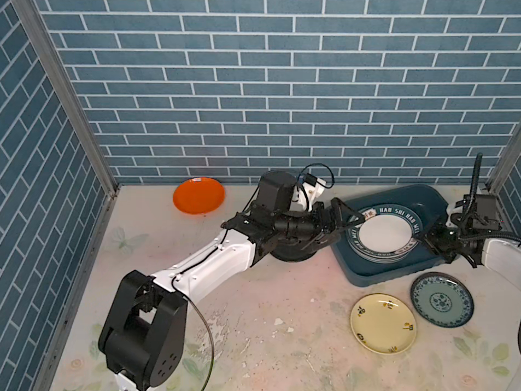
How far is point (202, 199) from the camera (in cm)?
120.2
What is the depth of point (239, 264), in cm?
63.8
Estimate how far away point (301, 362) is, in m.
0.895
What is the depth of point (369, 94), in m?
1.048
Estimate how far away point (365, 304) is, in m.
0.973
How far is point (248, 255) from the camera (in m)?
0.647
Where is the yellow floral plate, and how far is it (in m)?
(380, 324), 0.954 m
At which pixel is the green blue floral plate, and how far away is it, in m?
(444, 300), 0.990 m
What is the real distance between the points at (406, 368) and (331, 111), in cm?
66.5
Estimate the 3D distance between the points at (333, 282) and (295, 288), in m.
0.098
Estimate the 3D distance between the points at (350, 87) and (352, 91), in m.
0.016
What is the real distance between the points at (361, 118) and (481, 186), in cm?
47.7
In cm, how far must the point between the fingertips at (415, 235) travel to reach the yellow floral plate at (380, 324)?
23.4
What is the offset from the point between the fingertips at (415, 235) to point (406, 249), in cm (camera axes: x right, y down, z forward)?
-3.1, 3.2, -2.6
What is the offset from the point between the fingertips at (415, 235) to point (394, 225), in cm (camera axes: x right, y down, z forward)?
-2.9, -2.6, 9.2
